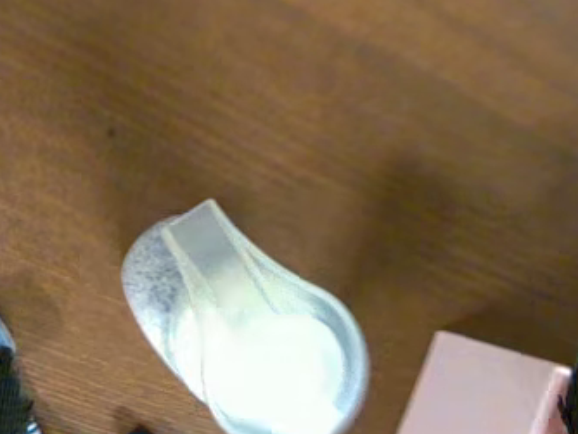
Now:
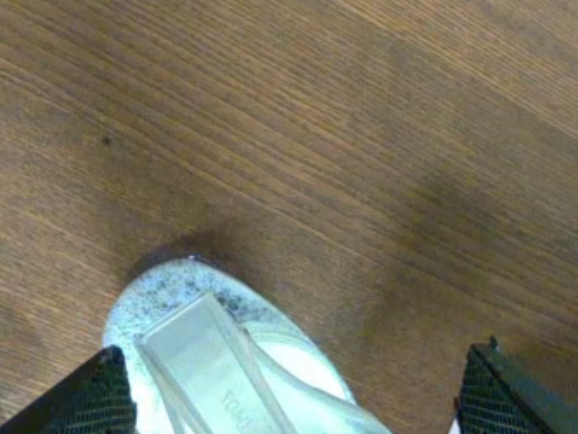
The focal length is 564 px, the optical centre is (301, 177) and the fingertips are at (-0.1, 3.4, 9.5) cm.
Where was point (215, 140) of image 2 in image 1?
[205, 130]
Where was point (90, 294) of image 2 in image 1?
[99, 266]
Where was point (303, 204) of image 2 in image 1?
[282, 185]
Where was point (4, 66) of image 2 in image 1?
[19, 69]
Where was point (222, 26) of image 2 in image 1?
[207, 32]
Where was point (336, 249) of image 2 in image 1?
[312, 225]
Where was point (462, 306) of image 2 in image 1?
[426, 274]
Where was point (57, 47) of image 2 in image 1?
[65, 52]
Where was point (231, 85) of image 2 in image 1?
[217, 82]
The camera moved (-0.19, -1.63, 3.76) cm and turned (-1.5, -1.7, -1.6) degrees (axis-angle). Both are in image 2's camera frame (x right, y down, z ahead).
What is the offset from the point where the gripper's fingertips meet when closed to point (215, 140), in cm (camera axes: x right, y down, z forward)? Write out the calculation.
Match in image 1: (205, 130)
Lens distortion: small
Corrected for the turn = (205, 130) rotated by (1.5, 1.7, 1.6) degrees = (223, 113)
Parallax in y = 113 − 140 = -27 px
Pixels from centre = 113 − 177 = -64 px
Depth = (focal length × move down − pixels from centre × move ahead) / parallax = (564 × (-1.63) − (-64) × 3.76) / (-27) = (-919.32 − (-240.64)) / (-27) = -678.68 / (-27) = 25.1 cm
Right of the camera = (x − centre x) × depth / focal length = (215 − 301) × 25.1 / 564 = -3.8 cm
Down from the camera = (y − centre y) × depth / focal length = (140 − 177) × 25.1 / 564 = -1.6 cm
From the fingertips = (right, down, depth) − fingertips = (-3.8, -1.6, 25.1) − (-0.1, 3.4, 9.5) = (-3.7, -5.0, 15.6) cm
If I closed now, would that point be between the fingertips? no
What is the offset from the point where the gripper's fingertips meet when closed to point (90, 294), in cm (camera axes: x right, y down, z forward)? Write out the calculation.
Match in image 1: (99, 266)
Lens distortion: small
Corrected for the turn = (99, 266) rotated by (1.5, 1.7, 1.6) degrees = (116, 245)
Parallax in y = 245 − 294 = -49 px
Pixels from centre = 245 − 177 = 68 px
Depth = (focal length × move down − pixels from centre × move ahead) / parallax = (564 × (-1.63) − 68 × 3.76) / (-49) = (-919.32 − 255.68) / (-49) = -1175 / (-49) = 24.0 cm
Right of the camera = (x − centre x) × depth / focal length = (90 − 301) × 24.0 / 564 = -9.0 cm
Down from the camera = (y − centre y) × depth / focal length = (294 − 177) × 24.0 / 564 = 5.0 cm
From the fingertips = (right, down, depth) − fingertips = (-9.0, 5.0, 24.0) − (-0.1, 3.4, 9.5) = (-8.9, 1.6, 14.5) cm
If I closed now, would that point be between the fingertips? no
